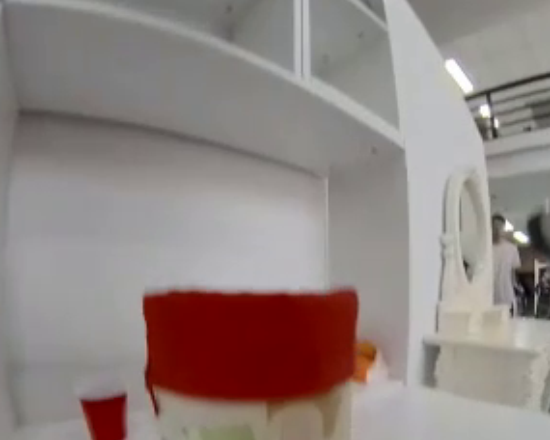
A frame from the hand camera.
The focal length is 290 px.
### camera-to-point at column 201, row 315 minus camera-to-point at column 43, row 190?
-23.0 cm.

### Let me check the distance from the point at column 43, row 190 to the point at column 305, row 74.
43.0 cm.

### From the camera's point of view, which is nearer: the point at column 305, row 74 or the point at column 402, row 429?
The point at column 402, row 429.

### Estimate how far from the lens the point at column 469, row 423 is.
29.2 cm.

